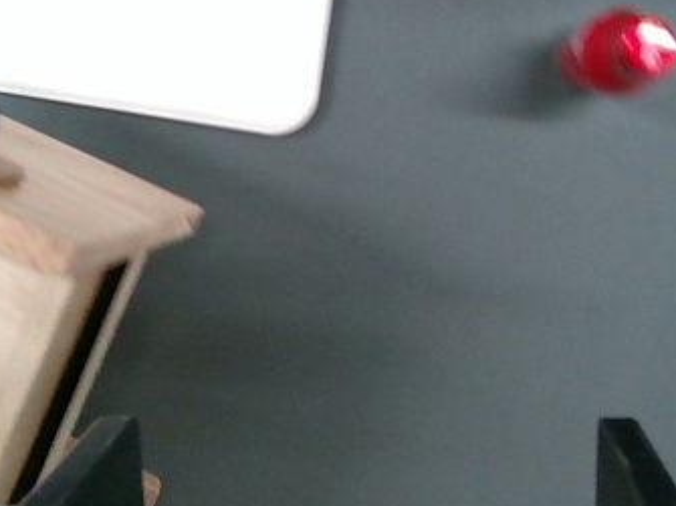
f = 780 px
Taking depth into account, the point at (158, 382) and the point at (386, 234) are 21.9 centimetres apart.
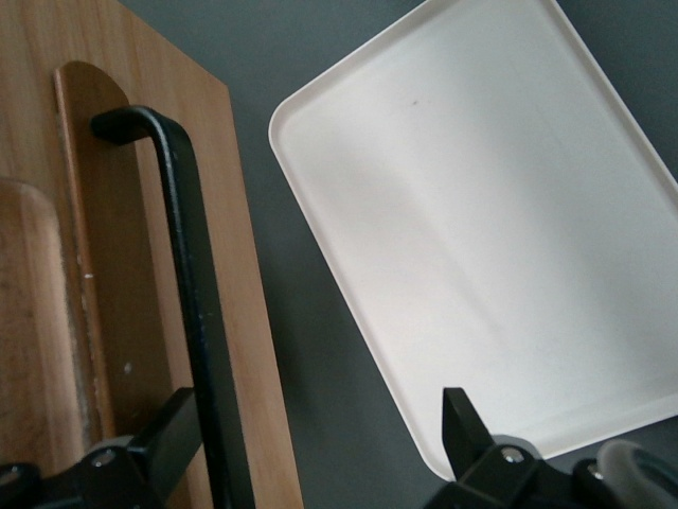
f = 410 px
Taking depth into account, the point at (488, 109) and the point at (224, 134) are 23.2 centimetres apart.
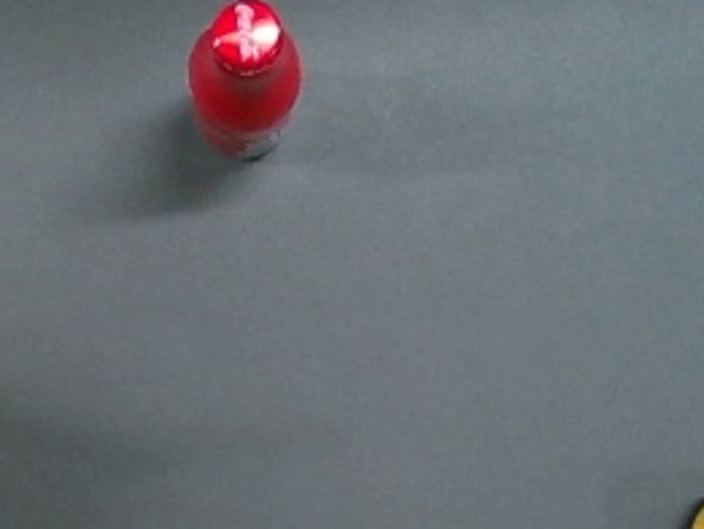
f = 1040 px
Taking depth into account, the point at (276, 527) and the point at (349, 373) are 10.0 centimetres apart.
